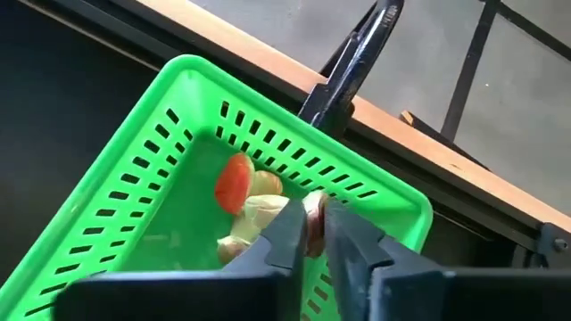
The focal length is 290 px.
Prompt: In this image, which is closer: the spot at pixel [413, 62] or the spot at pixel [54, 166]?
Response: spot at pixel [54, 166]

Prompt: whats closer to the camera the spot at pixel [274, 96] or the spot at pixel [413, 199]
Response: spot at pixel [413, 199]

Prompt: What distance is the spot at pixel [173, 14] from the camera at? In mm, please. Roughly is fine. Leave out the unit.
Response: 154

Prompt: Guess how far the spot at pixel [271, 189] is from the lens. In mm, please. Roughly is fine. Leave out the unit.
Response: 146

Prompt: Estimate, in the real 3D scene, the distance from the spot at pixel [54, 166] to the spot at pixel [413, 62]. In mm, please. Roughly is fine. Leave out the unit.
Response: 1390

Prompt: Please tell me the depth of the spot at pixel [212, 209] as seen from the camera. In mm, please. Roughly is fine. Leave out the unit.
Response: 150

Prompt: How far apart are the spot at pixel [212, 209] and the spot at pixel [271, 189] in real space, point to point? In mm, please. Roughly is fine. Leave out the unit.
Response: 33

